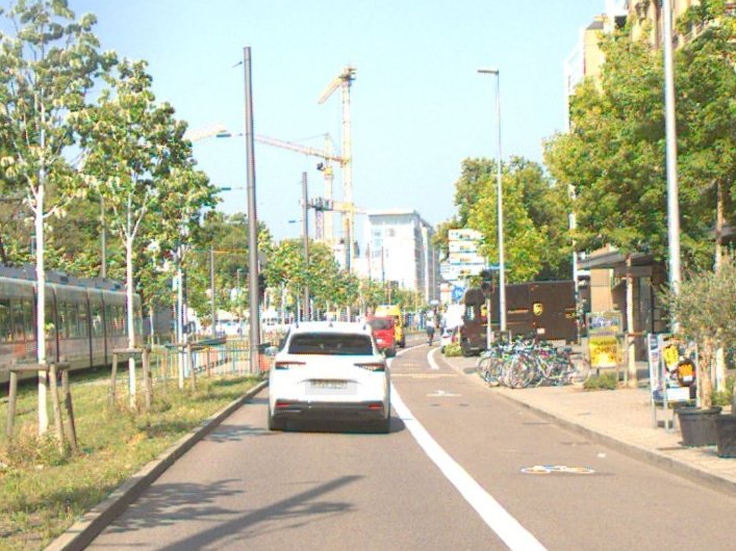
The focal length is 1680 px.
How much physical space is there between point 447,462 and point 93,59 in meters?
6.03

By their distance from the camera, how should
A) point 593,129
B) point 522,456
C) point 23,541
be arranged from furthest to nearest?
point 593,129 > point 522,456 > point 23,541

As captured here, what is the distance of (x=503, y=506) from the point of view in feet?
48.0

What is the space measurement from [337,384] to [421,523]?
10.7 meters

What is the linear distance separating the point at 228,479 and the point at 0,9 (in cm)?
582

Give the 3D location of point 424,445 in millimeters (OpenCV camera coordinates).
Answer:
(759, 2210, 22814)

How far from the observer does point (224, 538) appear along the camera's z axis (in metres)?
12.3

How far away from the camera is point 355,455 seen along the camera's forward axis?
2031 cm

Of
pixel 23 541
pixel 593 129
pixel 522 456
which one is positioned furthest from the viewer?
pixel 593 129

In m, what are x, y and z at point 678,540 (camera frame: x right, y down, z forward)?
(2.27, 1.85, 12.27)

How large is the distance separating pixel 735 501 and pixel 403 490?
3.11 metres

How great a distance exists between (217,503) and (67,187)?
566cm

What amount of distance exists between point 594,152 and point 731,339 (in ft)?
63.2

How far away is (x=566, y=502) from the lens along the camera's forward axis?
49.4 ft

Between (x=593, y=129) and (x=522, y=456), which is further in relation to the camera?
(x=593, y=129)

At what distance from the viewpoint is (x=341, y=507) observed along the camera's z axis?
14499 mm

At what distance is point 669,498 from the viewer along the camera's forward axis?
50.5ft

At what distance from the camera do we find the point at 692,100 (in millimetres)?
28744

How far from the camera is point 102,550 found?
11.7 m

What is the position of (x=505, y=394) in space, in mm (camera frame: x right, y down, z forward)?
(3042, 2532, 37279)

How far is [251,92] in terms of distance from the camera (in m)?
52.8

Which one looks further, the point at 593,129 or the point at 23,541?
the point at 593,129
